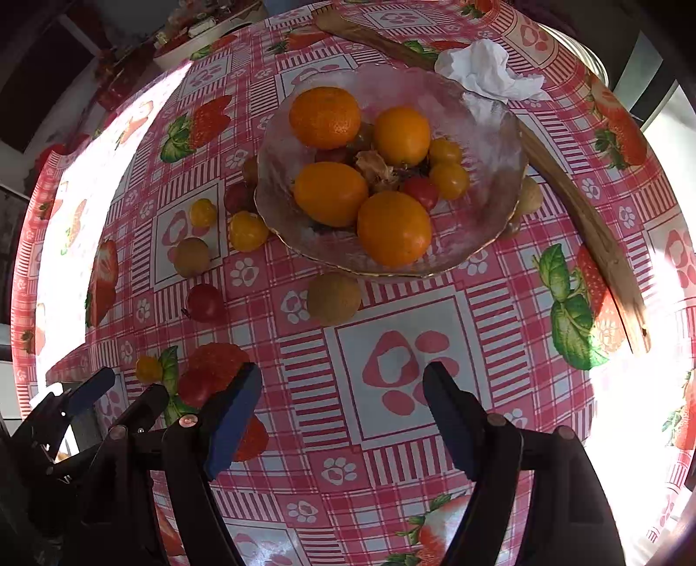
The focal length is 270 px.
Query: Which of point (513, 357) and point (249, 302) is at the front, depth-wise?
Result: point (513, 357)
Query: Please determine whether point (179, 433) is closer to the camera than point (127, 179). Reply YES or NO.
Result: YES.
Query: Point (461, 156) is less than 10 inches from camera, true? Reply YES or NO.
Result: YES.
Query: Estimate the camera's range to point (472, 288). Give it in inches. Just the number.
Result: 5.0
